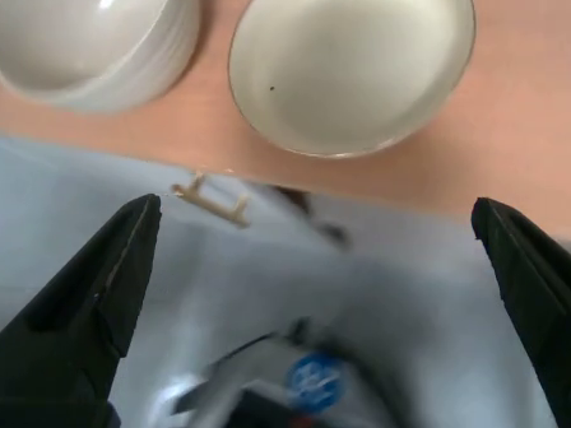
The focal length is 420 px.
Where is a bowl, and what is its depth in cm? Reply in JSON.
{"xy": [348, 60], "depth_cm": 27.2}
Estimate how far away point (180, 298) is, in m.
1.060
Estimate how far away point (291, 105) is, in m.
0.276
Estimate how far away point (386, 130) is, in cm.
25.8
